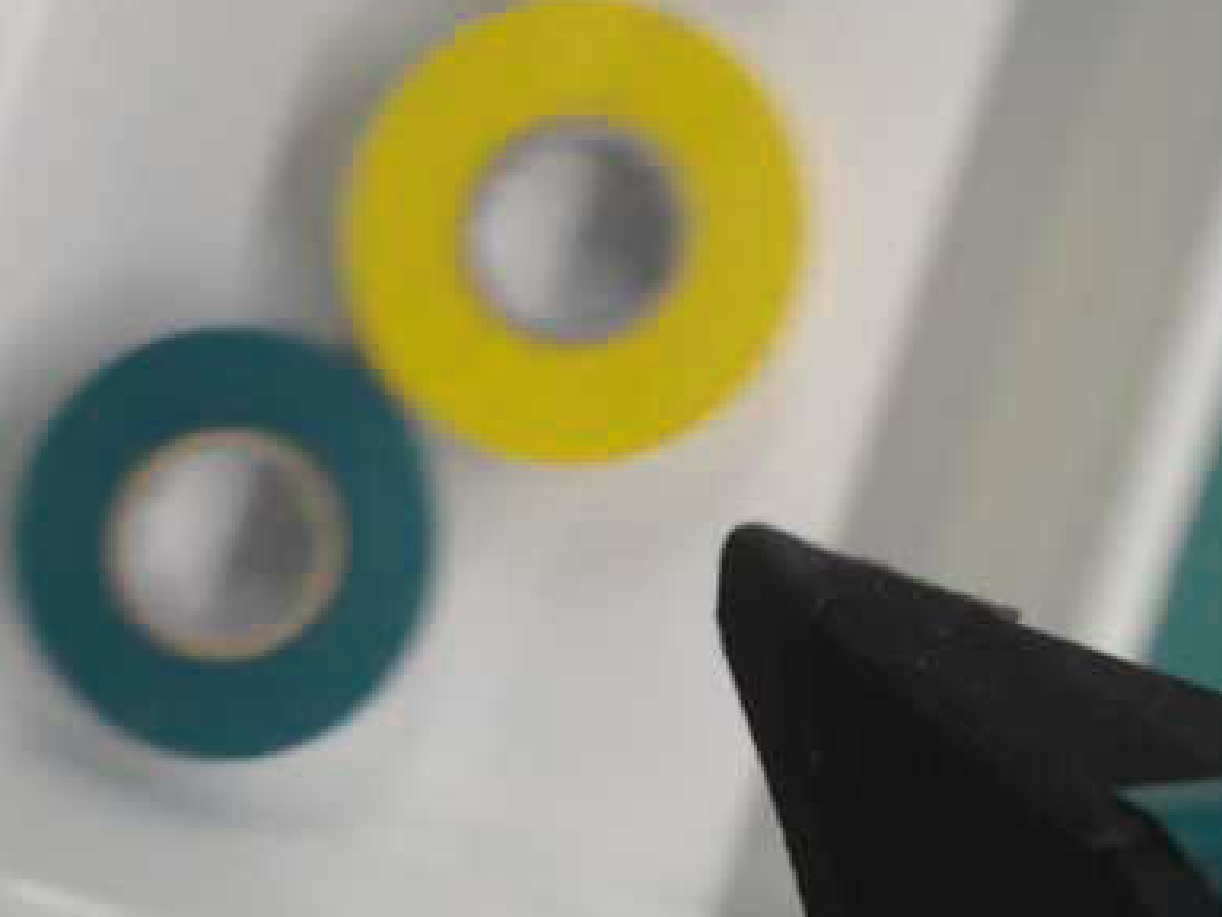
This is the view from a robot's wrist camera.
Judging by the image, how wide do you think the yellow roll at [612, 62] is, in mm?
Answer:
roughly 73mm
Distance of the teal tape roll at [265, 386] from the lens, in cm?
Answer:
roughly 33.2cm
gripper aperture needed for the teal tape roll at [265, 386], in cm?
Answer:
roughly 6.8cm
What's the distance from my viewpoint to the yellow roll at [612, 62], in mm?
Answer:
roughly 329mm
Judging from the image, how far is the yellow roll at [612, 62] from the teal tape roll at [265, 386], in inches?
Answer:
roughly 3.0in
